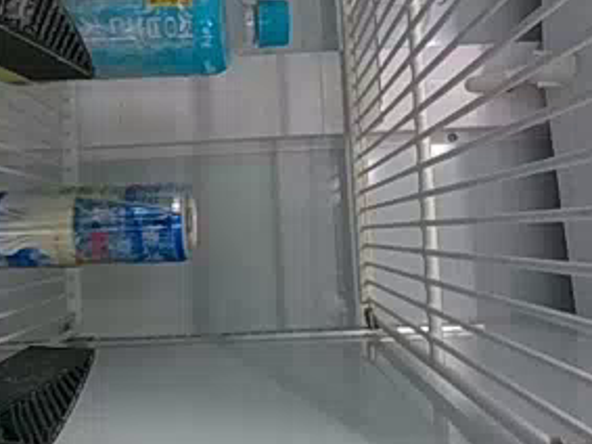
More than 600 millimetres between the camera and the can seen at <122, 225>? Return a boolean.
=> False
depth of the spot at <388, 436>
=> I'd estimate 216 millimetres.
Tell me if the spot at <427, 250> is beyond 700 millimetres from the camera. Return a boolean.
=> False
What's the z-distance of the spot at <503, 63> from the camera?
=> Somewhere near 452 millimetres.
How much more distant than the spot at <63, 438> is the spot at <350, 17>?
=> 224 millimetres, approximately.
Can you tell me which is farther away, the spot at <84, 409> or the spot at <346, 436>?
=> the spot at <84, 409>
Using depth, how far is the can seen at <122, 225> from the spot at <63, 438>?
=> Just about 118 millimetres.
